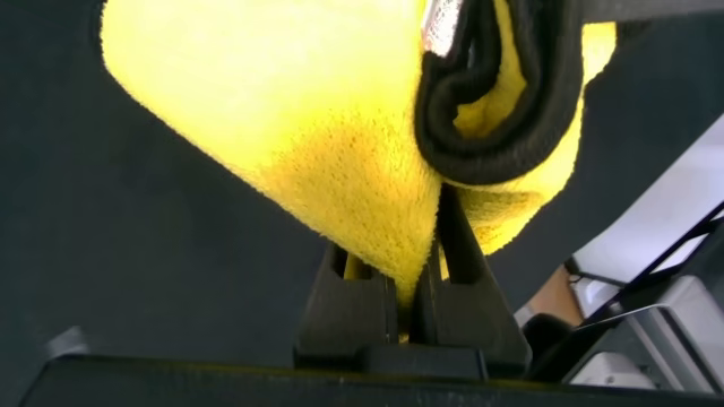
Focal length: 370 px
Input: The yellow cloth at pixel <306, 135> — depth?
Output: Approximately 8.2 cm.
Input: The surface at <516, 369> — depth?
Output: Approximately 7.2 cm.
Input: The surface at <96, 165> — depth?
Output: Approximately 22.5 cm.
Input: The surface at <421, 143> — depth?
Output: Approximately 8.4 cm.
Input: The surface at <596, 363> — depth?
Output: Approximately 35.9 cm.
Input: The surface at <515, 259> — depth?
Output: Approximately 34.7 cm.
